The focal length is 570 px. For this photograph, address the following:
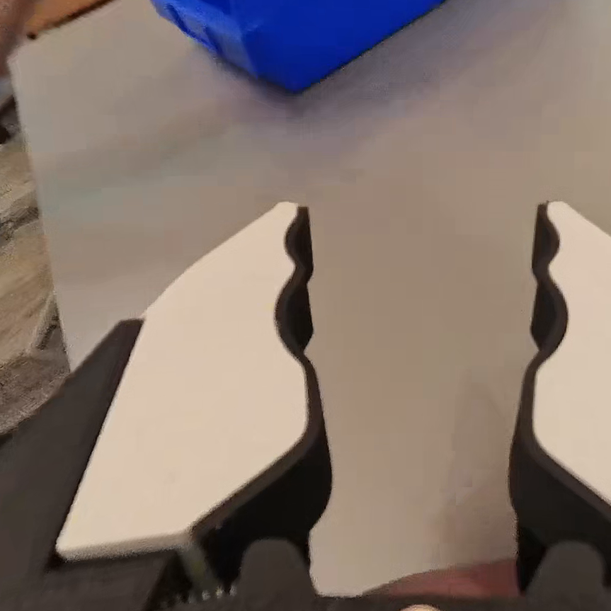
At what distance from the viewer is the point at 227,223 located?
0.32 meters

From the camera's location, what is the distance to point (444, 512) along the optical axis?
0.583ft

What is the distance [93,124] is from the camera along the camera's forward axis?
469mm

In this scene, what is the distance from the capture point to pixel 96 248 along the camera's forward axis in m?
0.35

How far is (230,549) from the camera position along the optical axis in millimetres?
71

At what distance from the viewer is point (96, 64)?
21.87 inches

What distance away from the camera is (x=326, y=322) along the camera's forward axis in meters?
0.25
